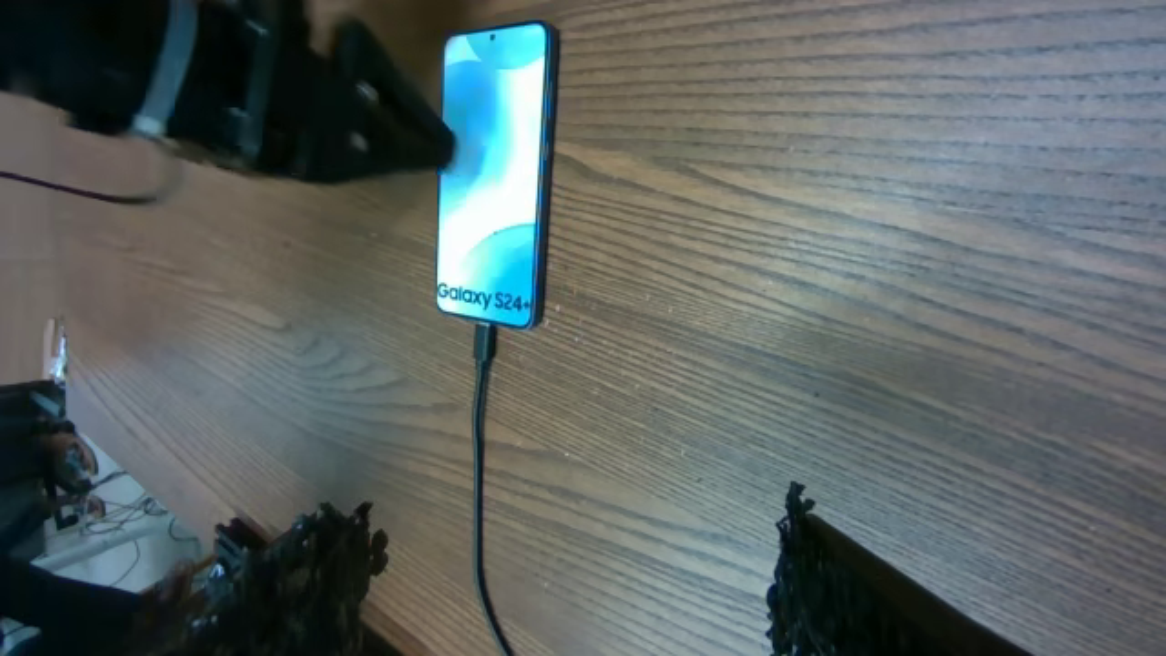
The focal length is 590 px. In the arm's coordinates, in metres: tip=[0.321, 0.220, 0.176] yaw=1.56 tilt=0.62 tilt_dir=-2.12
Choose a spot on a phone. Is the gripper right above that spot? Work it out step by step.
Phone: pixel (503, 57)
Going straight down, the gripper lands at: (805, 361)
Offset right in the image ≈ -0.156 m
Offset up in the image ≈ 0.146 m
Image right, in the arm's axes = (cos(yaw), sin(yaw)) = (cos(1.56), sin(1.56)) = (0.011, 1.000)
Image up, in the arm's axes = (-sin(yaw), cos(yaw)) = (-1.000, 0.011)
Move = offset right * image right + offset up * image up = -0.156 * (0.011, 1.000) + 0.146 * (-1.000, 0.011) = (-0.148, -0.154) m
New position = tip + move = (0.321, 0.220) + (-0.148, -0.154) = (0.173, 0.066) m
Distance to move = sqrt((-0.148)^2 + (-0.154)^2) = 0.214 m
Lined up (within 0.02 m)? 0.214 >= 0.02, so no
